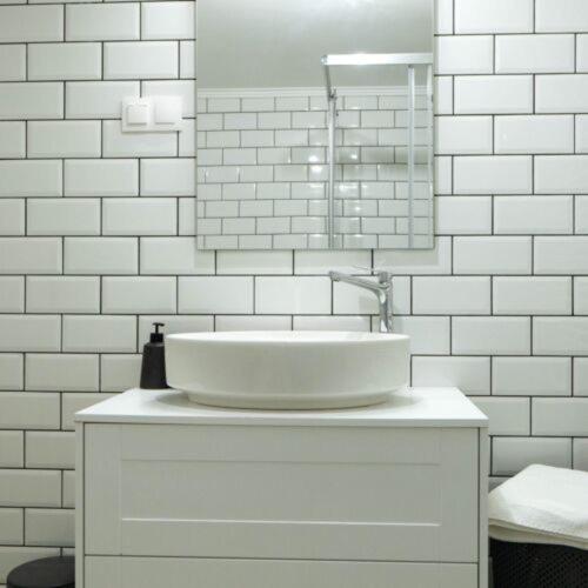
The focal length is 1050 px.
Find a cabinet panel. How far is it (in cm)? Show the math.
Position in the image: (280, 492)
Edge pixels: (86, 488), (478, 495)
Apparent size = sqrt((478 - 86)**2 + (495 - 488)**2) = 392 px
Actual size ~ 81.5 cm
Distance = focal length * actual size / apparent size = 1050 * 81.5 / 392 = 218.3 cm
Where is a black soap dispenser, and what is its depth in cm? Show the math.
Position in the image: (154, 361)
Edge pixels: (152, 389), (156, 322)
Apparent size = sqrt((156 - 152)**2 + (389 - 322)**2) = 67 px
Actual size ~ 16.3 cm
Distance = focal length * actual size / apparent size = 1050 * 16.3 / 67 = 255.4 cm
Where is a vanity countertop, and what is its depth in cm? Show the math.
Position in the image: (351, 416)
Edge pixels: (75, 416), (481, 413)
Apparent size = sqrt((481 - 75)**2 + (416 - 413)**2) = 406 px
Actual size ~ 86.1 cm
Distance = focal length * actual size / apparent size = 1050 * 86.1 / 406 = 222.7 cm
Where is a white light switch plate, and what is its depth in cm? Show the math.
Position in the image: (152, 114)
Edge pixels: (122, 117), (181, 112)
Apparent size = sqrt((181 - 122)**2 + (117 - 112)**2) = 59 px
Actual size ~ 15.0 cm
Distance = focal length * actual size / apparent size = 1050 * 15.0 / 59 = 266.9 cm
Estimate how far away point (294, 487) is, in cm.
217.8
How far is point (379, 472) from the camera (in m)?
2.176
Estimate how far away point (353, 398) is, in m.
2.225
